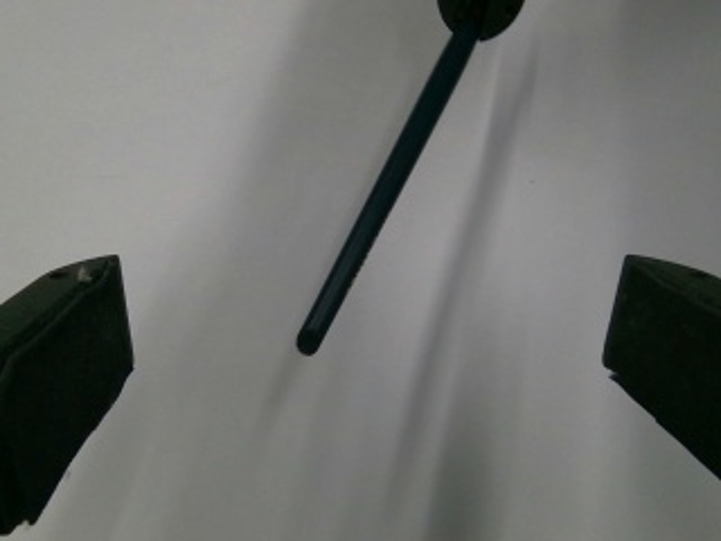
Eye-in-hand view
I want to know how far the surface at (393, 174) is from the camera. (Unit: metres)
I'd say 0.126 m.

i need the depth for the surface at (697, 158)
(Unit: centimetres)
Estimated at 17.0 cm.

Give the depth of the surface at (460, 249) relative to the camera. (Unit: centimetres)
Estimated at 16.4 cm.

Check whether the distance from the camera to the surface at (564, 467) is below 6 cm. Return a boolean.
False

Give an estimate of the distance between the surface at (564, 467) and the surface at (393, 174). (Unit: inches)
Approximately 3.7 in.

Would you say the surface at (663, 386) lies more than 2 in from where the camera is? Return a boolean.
True

